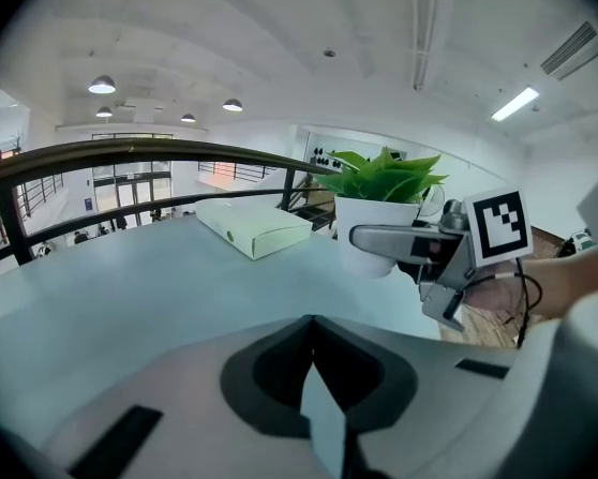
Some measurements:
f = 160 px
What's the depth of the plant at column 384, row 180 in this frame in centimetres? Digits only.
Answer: 16.0
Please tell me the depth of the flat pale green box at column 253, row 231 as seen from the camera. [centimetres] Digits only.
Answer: 35.4
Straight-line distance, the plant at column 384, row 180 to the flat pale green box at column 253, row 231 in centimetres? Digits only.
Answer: 28.1
